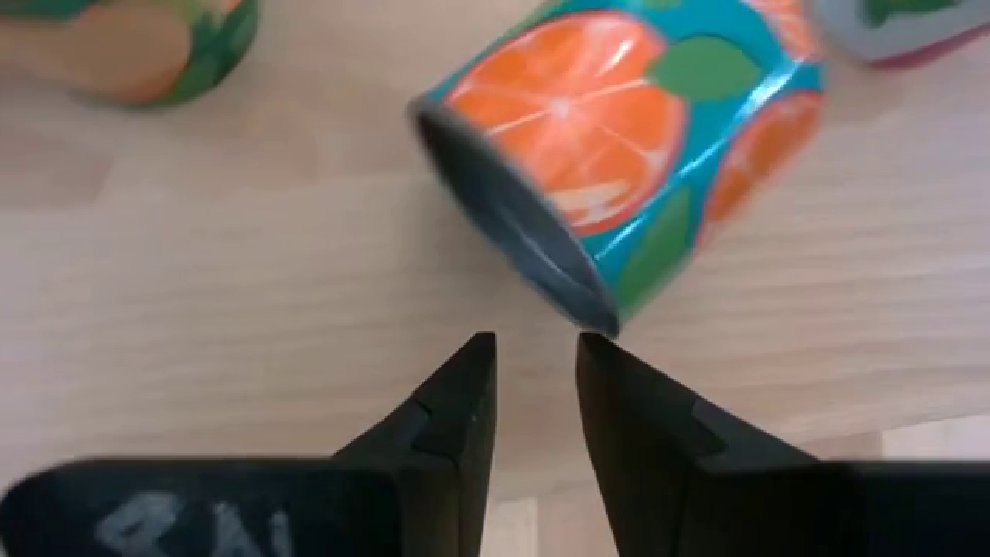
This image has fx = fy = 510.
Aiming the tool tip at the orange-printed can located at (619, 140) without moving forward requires 0.9 cm right and 4.8 cm up.
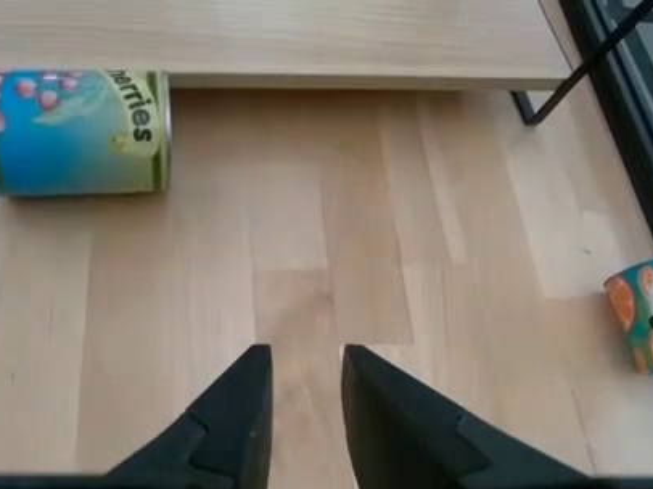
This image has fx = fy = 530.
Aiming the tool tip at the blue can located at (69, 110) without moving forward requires 10.8 cm left and 4.9 cm up.
